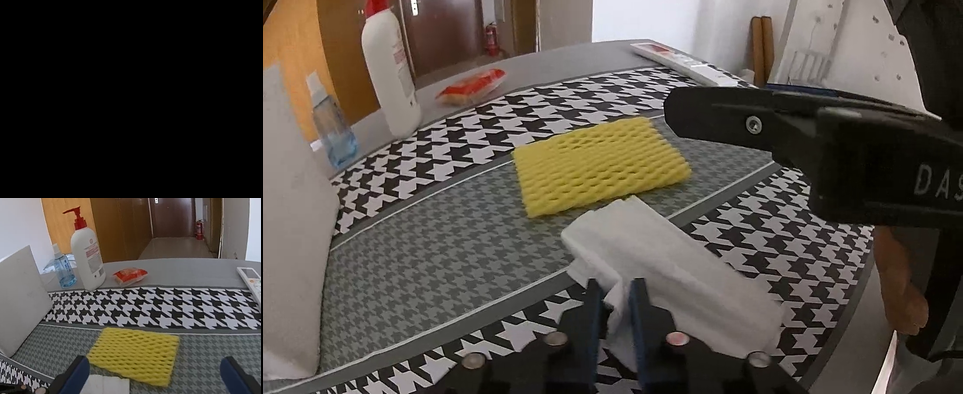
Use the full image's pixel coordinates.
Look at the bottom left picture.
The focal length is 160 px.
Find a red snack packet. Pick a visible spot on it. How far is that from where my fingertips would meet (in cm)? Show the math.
Where the fingertips would meet: pixel (155, 355), depth ≈ 12.9 cm
Red snack packet: pixel (130, 275), depth ≈ 34.2 cm
Forward = object depth − fingertip depth = 34.2 − 12.9 = 21.3 cm
Right of the fingertips ≈ -5.4 cm
Down from the fingertips ≈ -11.6 cm
Total distance = √(forward² + right² + down²) = √(21.3² + (-5.4)² + (-11.6)²) = 24.8 cm
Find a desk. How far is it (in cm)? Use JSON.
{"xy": [180, 270], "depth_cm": 39.2}
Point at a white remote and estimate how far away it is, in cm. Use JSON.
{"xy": [260, 293], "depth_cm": 25.3}
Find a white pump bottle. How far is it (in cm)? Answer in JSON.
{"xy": [87, 259], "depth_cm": 31.4}
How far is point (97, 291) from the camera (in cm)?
35.5
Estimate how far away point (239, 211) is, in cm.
102.8
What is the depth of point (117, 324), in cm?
26.1
